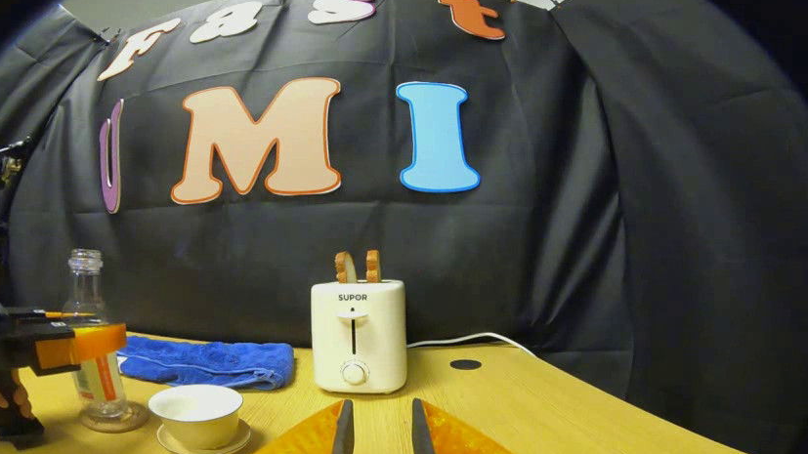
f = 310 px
**Question:** Drag the blue towel at 240,365 horizontally toward the nearest side edge of the frame. Which of its sides is at the back, right or left?
**Answer:** right

**Question:** Measuring x from the photo's centre, increasing to the right, is the blue towel at 240,365's horizontal error positive or negative?
**Answer:** negative

